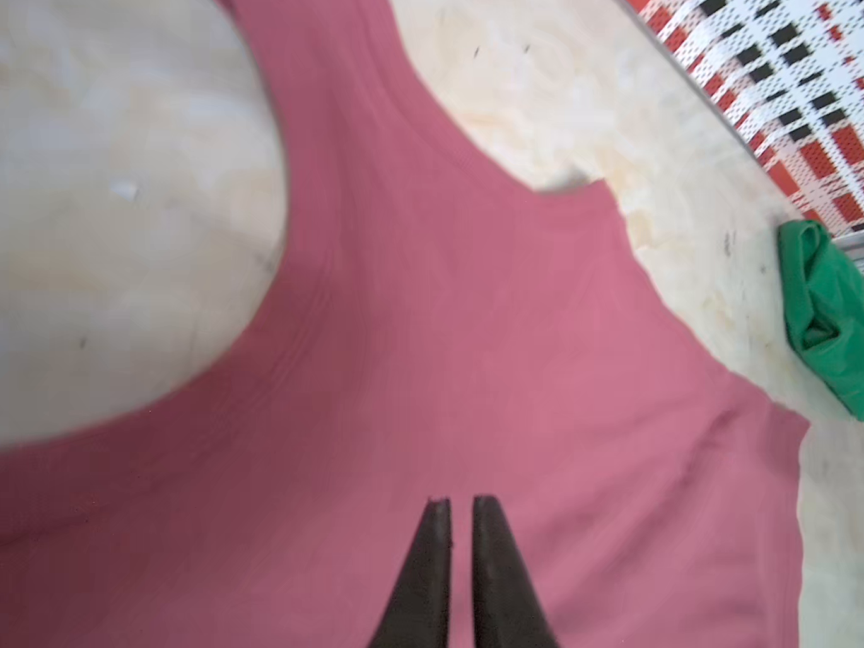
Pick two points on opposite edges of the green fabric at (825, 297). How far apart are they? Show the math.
Physical size: about 20.2 cm
Edge pixels: (810, 221), (847, 407)
Size in pixels = sqrt((847 - 810)^2 + (407 - 221)^2) = 190 px
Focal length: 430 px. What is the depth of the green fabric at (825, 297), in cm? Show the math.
Distance from the camera = focal length * physical size / size in pixels = 430 * 20.2 / 190 = 45.7 cm
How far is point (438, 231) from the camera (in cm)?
19.9
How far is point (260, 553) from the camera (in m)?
0.131
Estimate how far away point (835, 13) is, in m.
0.420
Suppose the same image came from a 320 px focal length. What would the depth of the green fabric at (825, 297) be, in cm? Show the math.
Distance from the camera = focal length * physical size / size in pixels = 320 * 20.2 / 190 = 34.0 cm
